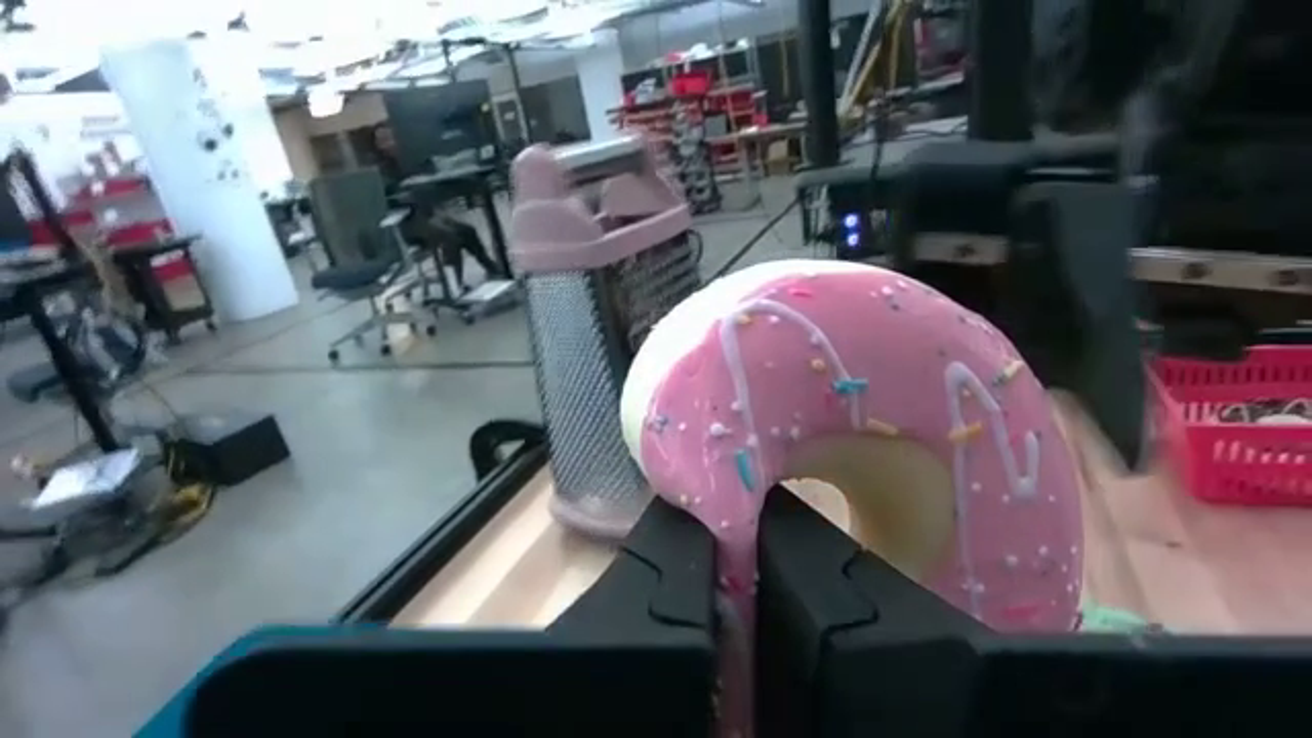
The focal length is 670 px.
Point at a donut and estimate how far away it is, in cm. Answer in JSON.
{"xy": [816, 372], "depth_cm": 9.4}
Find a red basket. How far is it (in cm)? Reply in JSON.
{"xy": [1241, 462], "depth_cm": 36.3}
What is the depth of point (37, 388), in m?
2.889
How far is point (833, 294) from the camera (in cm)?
9.7
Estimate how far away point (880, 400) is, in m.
0.094
